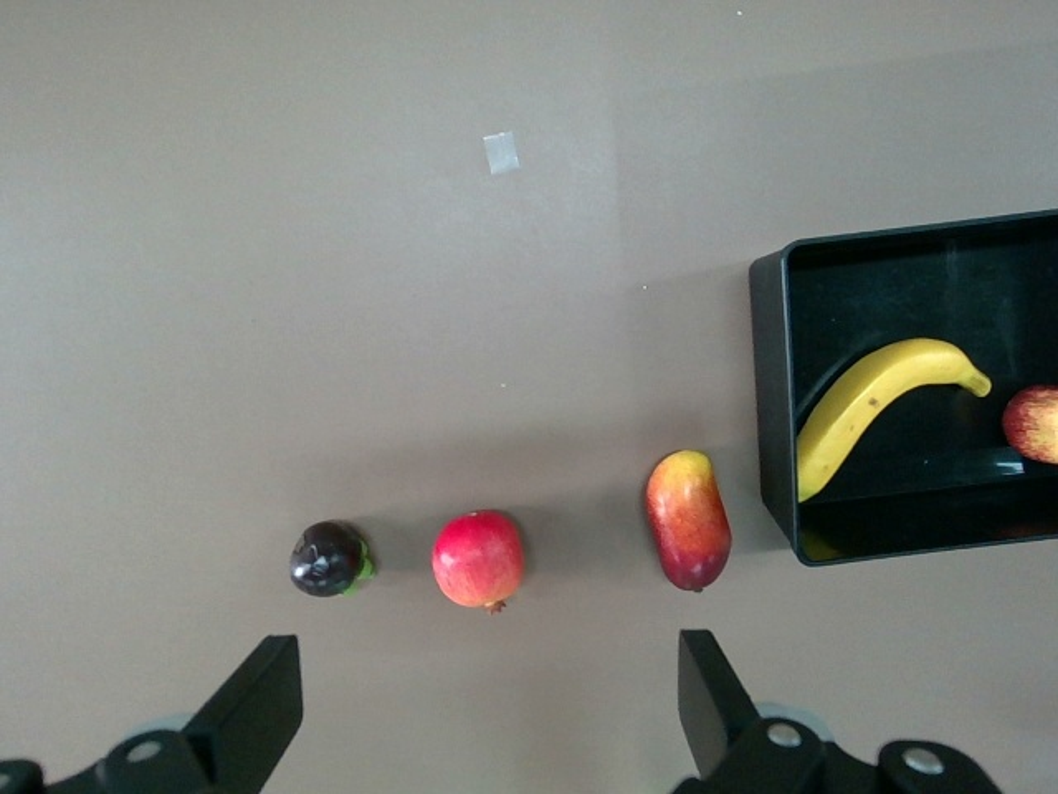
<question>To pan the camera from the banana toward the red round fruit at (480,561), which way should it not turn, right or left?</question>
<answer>right</answer>
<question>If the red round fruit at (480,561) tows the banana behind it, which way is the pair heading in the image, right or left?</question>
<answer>left</answer>
